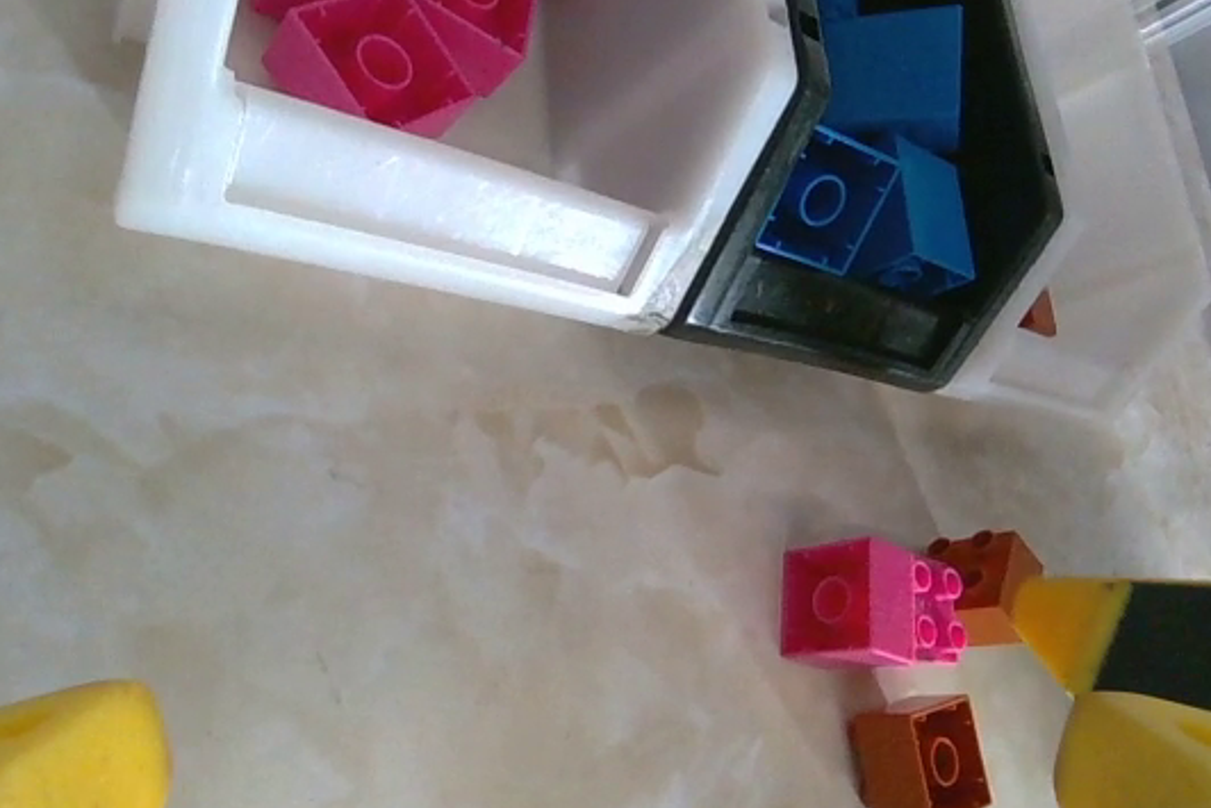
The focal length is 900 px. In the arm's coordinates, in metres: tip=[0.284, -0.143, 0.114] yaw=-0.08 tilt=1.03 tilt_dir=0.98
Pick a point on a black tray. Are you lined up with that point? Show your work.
Black tray: at (870, 331)
Spot straight below the gripper: (270, 748)
Error right in the picture ≈ 0.143 m
Error up in the picture ≈ 0.117 m
Picture right, in the arm's axes = (cos(yaw), sin(yaw)) = (cos(-0.08), sin(-0.08)) = (0.997, -0.080)
Picture up, in the arm's axes = (-sin(yaw), cos(yaw)) = (0.080, 0.997)
Move = error right × picture right + error up × picture up = 0.143 × (0.997, -0.080) + 0.117 × (0.080, 0.997) = (0.152, 0.105) m
Target = tip + move = (0.284, -0.143) + (0.152, 0.105) = (0.436, -0.038) m
Distance to move = √(0.152² + 0.105²) = 0.185 m
Lined up (within 0.02 m)? 0.185 ≥ 0.02, so no
